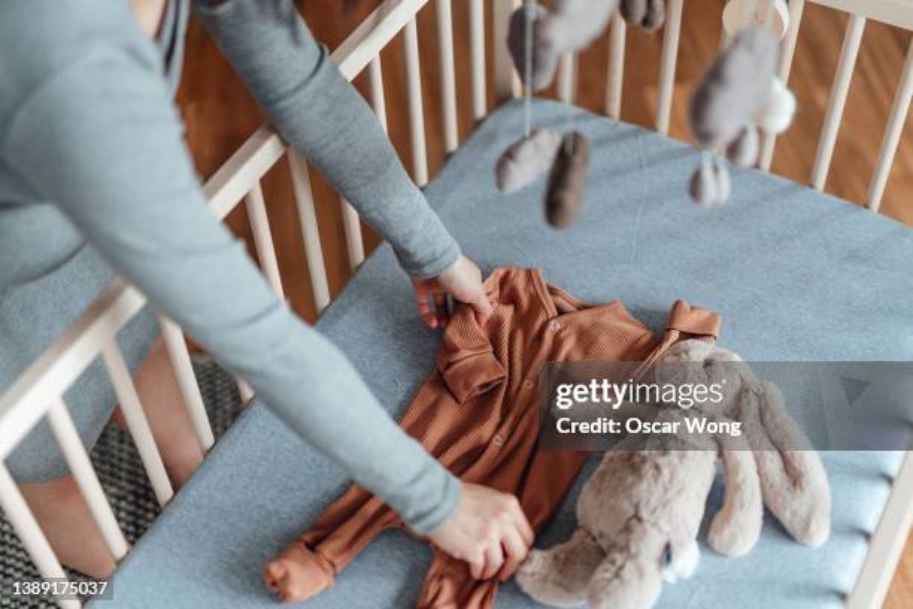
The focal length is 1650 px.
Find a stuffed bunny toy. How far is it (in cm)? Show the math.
Pixel: (764, 436)
Endpoints: (691, 341), (830, 532)
Size in pixels = √((830 − 691)² + (532 − 341)²) = 236 px
Actual size ≈ 21.0 cm
Distance = focal length × actual size / size in pixels = 1650 × 21.0 / 236 = 146.8 cm
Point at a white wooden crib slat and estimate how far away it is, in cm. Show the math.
Pixel: (837, 100)
Endpoints: (815, 188), (858, 15)
Size in pixels = √((858 − 815)² + (188 − 15)²) = 178 px
Actual size ≈ 18.0 cm
Distance = focal length × actual size / size in pixels = 1650 × 18.0 / 178 = 166.9 cm
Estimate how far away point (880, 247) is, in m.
1.680
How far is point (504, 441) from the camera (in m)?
1.518
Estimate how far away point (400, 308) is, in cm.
165.8
